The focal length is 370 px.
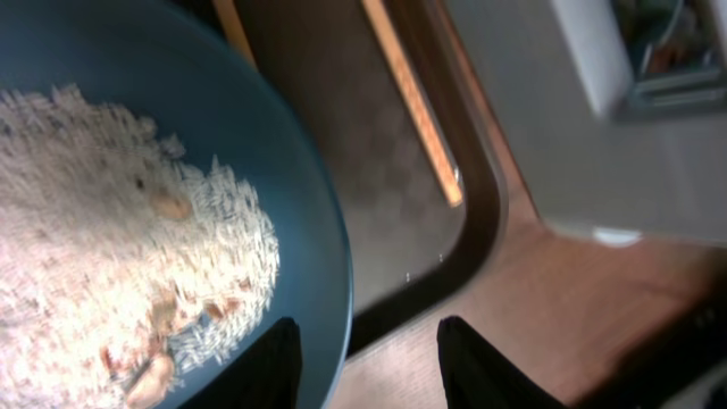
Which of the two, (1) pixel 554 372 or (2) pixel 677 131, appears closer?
(2) pixel 677 131

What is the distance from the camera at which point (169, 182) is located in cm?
14.9

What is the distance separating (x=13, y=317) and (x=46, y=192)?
0.175ft

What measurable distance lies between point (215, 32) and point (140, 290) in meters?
0.112

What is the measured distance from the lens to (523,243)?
0.196 metres

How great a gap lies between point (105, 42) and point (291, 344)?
0.408ft

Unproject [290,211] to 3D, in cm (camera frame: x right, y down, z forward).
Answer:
(-3.1, 0.3, 15.2)

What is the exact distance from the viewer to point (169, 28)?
0.409 feet

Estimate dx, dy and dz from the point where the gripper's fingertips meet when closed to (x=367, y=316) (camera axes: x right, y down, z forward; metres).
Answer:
(0.001, 0.020, 0.084)

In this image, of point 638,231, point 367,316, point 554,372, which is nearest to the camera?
point 638,231

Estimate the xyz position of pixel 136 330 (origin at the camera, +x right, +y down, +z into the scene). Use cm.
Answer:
(-9.9, 5.4, 15.8)

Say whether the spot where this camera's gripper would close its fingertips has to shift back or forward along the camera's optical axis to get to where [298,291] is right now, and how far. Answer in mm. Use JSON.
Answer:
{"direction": "forward", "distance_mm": 62}

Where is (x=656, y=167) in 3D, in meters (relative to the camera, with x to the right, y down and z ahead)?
(0.098, -0.013, 0.124)

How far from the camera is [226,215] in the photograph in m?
0.155

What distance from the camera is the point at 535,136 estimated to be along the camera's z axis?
0.168 meters

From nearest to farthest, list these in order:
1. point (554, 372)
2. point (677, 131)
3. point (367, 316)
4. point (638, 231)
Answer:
point (677, 131)
point (638, 231)
point (367, 316)
point (554, 372)

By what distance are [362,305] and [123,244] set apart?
0.352 ft

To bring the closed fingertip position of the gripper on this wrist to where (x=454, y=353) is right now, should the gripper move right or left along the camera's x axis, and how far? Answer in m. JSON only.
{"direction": "right", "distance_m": 0.018}

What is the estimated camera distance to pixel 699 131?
0.106 metres

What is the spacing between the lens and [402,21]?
16.3 centimetres

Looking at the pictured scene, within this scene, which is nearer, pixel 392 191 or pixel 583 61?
pixel 583 61

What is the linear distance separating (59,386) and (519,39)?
238 millimetres

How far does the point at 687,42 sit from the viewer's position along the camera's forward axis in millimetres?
181

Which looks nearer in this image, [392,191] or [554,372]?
[392,191]

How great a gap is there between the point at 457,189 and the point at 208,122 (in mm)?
115

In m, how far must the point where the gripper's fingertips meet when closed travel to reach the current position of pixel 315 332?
0.062

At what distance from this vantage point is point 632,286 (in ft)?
0.712
